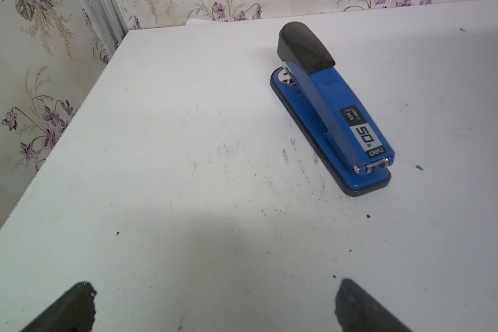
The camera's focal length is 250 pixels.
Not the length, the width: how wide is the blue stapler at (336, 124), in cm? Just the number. 5.3
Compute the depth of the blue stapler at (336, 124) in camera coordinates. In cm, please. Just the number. 18.3
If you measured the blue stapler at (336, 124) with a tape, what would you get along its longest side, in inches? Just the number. 5.8
